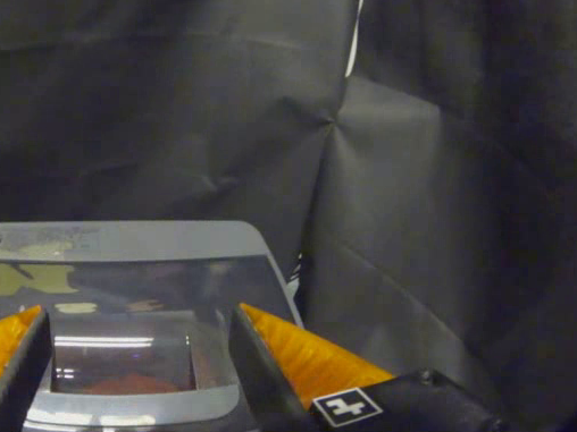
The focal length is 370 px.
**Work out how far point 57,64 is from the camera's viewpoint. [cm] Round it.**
40 centimetres

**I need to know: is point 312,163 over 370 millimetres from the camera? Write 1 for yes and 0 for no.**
1

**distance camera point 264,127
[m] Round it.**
0.62 metres

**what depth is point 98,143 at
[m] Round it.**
0.53 metres

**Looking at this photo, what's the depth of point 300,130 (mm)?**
627 millimetres

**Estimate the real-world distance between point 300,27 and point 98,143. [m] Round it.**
0.40 metres

